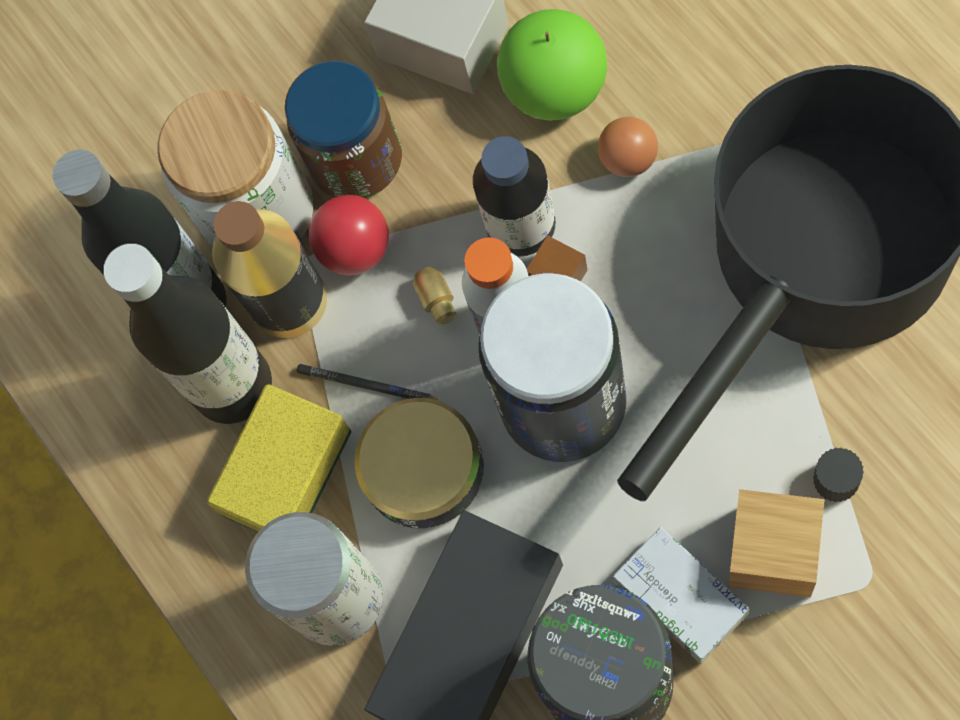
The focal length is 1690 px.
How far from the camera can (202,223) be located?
116.4 centimetres

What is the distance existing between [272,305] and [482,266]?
0.532 ft

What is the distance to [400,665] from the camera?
3.556ft

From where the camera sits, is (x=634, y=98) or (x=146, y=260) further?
(x=634, y=98)

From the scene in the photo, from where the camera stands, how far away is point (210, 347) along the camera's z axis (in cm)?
106.7

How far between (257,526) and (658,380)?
291 millimetres

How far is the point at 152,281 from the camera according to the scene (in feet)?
3.236

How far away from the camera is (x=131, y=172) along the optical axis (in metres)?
1.265

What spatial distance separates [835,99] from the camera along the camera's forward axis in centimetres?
115.6

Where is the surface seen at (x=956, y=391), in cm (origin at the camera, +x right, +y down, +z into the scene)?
(32.2, 2.1, 113.9)

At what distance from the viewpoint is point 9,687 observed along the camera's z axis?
205.2 centimetres

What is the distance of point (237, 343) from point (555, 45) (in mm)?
304

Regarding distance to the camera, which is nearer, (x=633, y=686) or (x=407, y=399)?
(x=633, y=686)

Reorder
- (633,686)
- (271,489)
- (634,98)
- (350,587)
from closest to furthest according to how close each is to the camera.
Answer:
1. (633,686)
2. (350,587)
3. (271,489)
4. (634,98)

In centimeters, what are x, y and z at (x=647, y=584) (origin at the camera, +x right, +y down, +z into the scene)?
(10.9, 14.6, 110.0)

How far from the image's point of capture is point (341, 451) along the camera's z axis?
117.4 cm

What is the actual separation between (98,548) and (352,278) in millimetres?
1000

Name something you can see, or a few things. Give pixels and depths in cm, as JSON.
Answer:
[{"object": "cube", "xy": [776, 543], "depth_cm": 106.7}, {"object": "ball", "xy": [349, 235], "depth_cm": 116.7}]
